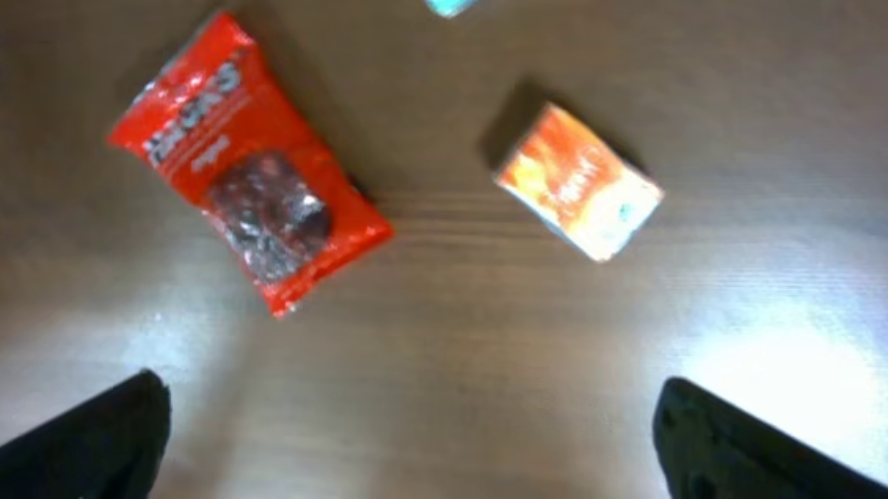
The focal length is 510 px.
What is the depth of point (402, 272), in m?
0.341
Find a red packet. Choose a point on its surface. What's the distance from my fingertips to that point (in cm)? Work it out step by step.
Where the fingertips would meet: at (408, 401), depth ≈ 9.5 cm
Red packet: at (214, 127), depth ≈ 31.3 cm
Ahead = object depth - fingertip depth = 31.3 - 9.5 = 21.8 cm
Right of the fingertips ≈ -12.0 cm
Down from the fingertips ≈ -8.8 cm
Distance = sqrt(ahead^2 + right^2 + down^2) = sqrt(21.8^2 + (-12.0)^2 + (-8.8)^2) = 26.4 cm
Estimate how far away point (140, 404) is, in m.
0.086
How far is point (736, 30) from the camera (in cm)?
25.6
